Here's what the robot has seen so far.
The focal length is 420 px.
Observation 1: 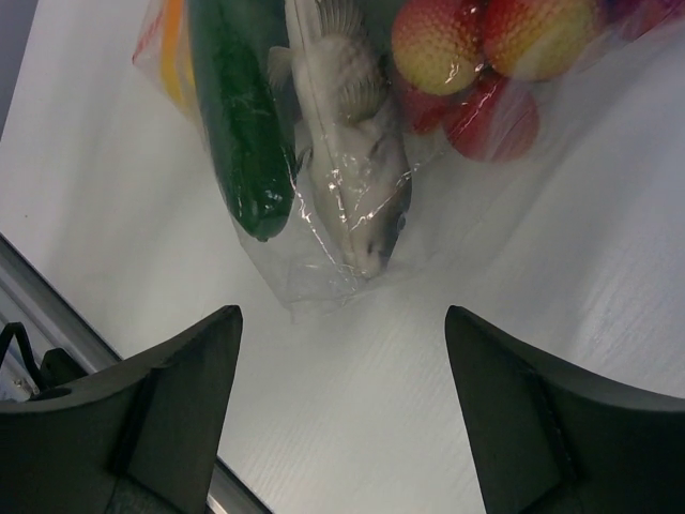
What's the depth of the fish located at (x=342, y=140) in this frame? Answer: 16.3 centimeters
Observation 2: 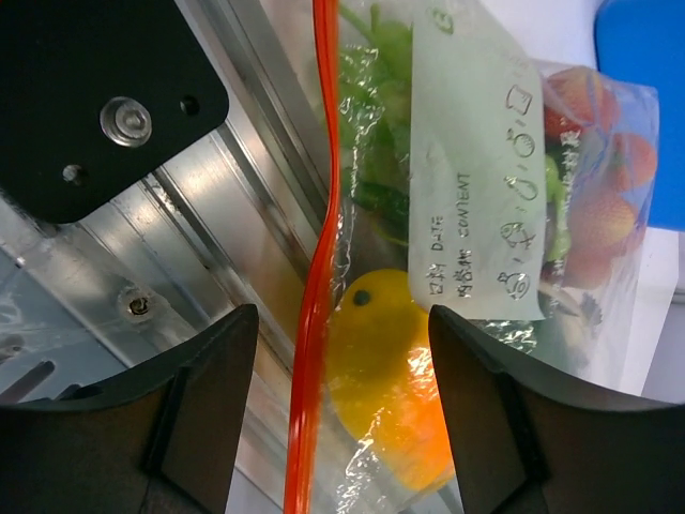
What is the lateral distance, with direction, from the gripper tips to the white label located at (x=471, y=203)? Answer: right 4.8 centimeters
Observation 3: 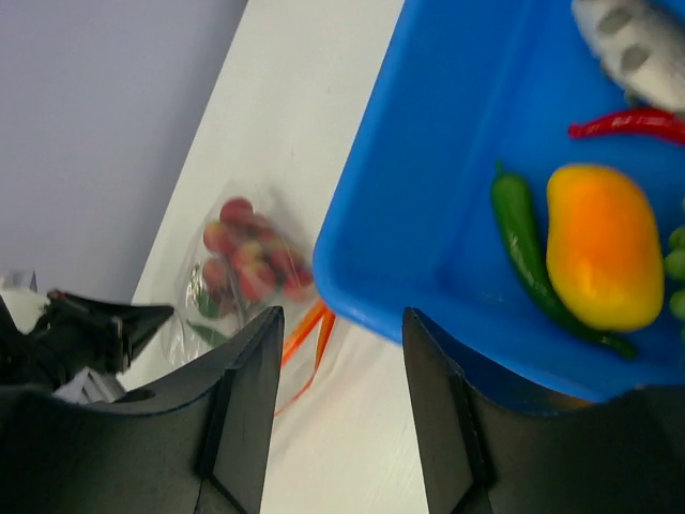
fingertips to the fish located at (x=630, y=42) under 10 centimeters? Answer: no
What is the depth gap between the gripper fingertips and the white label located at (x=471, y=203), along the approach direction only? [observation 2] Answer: 3.4 centimeters
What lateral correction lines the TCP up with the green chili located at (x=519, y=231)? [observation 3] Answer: right 13.4 centimeters
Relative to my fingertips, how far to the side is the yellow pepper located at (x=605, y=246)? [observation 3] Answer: right 16.4 centimeters
